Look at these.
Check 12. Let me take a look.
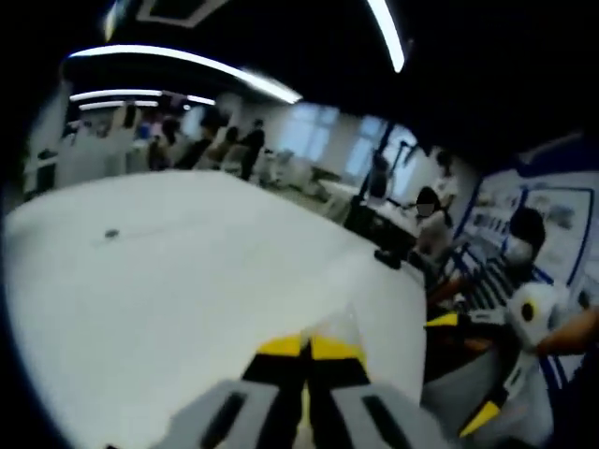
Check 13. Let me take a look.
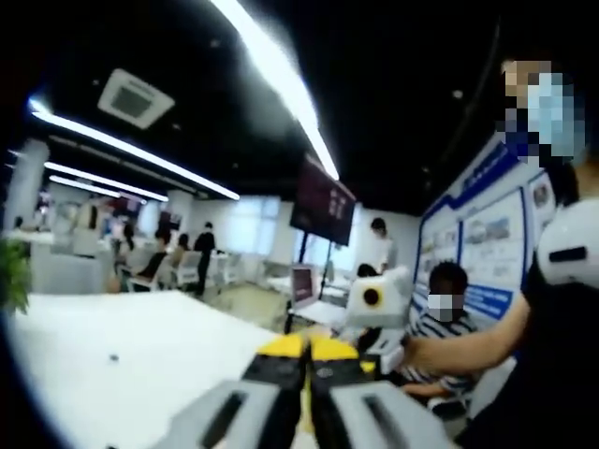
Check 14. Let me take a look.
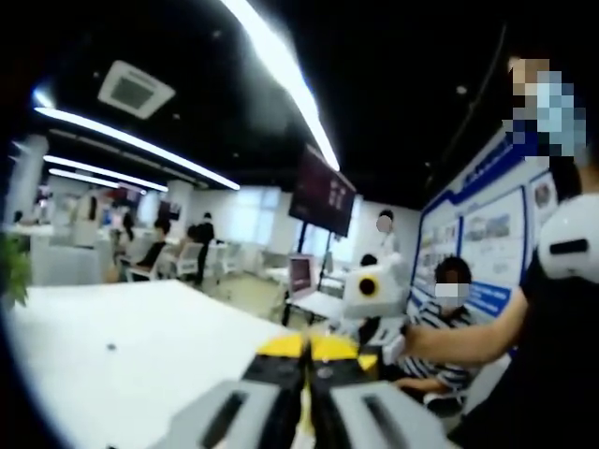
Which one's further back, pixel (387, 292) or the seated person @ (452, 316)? The seated person @ (452, 316).
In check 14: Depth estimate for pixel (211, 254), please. Approximately 361.5 centimeters.
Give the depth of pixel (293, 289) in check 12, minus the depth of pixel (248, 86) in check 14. -144.3 centimeters.
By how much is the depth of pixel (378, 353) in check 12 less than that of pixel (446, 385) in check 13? 23.0 centimeters.
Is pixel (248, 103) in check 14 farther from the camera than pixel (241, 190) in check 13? No.
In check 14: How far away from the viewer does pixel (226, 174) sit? Approximately 452.3 centimeters.
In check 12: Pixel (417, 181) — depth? Approximately 349.4 centimeters.
